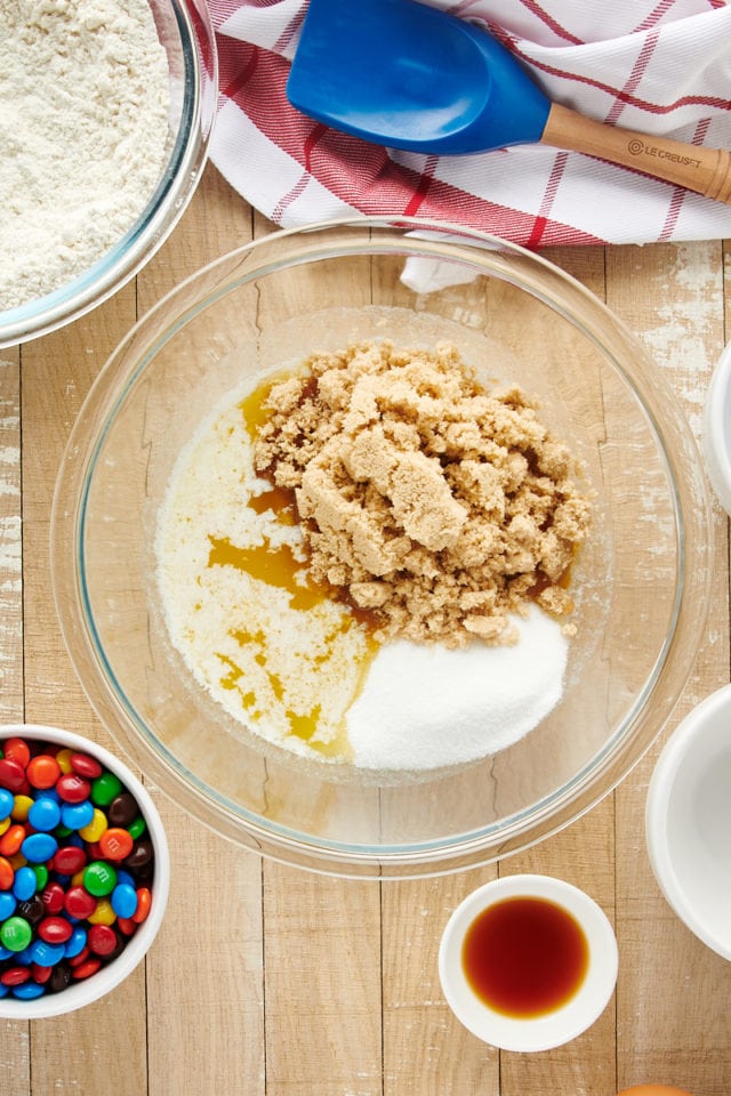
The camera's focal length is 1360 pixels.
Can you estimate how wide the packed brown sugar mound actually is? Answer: About 14cm.
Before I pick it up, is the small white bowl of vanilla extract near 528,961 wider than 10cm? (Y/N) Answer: N.
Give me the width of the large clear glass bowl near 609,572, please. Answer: About 26cm.
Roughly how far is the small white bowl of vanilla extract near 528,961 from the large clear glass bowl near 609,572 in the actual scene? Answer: About 17cm.
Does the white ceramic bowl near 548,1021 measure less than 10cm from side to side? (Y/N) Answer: Y.
